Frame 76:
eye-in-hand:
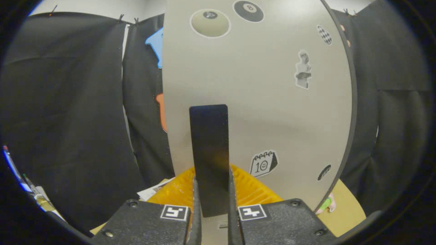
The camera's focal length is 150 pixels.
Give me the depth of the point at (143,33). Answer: 81.5 cm
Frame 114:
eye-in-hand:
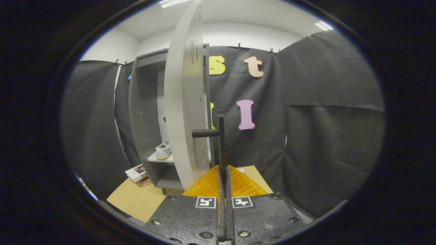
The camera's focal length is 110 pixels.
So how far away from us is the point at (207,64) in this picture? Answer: 39.8 cm
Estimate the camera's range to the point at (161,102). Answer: 67.3 cm
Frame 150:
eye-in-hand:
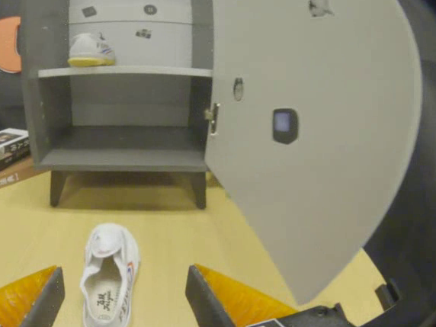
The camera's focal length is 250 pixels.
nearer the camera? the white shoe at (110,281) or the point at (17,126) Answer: The white shoe at (110,281)
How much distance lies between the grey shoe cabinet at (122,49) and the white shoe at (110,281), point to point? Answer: 64.6 cm
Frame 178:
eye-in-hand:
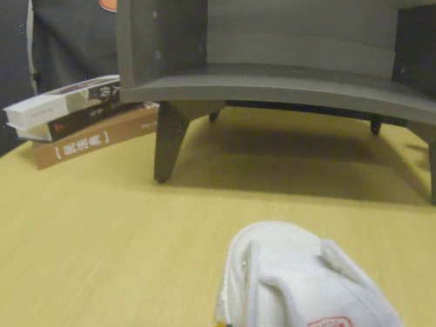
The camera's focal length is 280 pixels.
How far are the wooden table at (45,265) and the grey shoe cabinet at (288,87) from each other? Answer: 29.9 cm
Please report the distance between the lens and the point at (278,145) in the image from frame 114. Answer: 100.8 cm
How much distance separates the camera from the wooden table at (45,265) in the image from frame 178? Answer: 20.0 cm
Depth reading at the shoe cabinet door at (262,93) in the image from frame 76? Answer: 17.5 cm
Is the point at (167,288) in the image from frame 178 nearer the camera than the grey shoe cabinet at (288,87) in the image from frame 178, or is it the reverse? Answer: The point at (167,288) in the image from frame 178
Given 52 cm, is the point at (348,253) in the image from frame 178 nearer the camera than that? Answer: Yes
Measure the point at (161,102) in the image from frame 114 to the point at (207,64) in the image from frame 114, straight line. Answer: 47.0 cm
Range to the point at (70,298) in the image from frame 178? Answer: 16.9 cm
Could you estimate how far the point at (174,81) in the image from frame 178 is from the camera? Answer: 31.1 cm
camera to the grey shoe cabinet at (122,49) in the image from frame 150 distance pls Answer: 58.1 cm
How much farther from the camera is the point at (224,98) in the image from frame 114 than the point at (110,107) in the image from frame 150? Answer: 28.8 cm
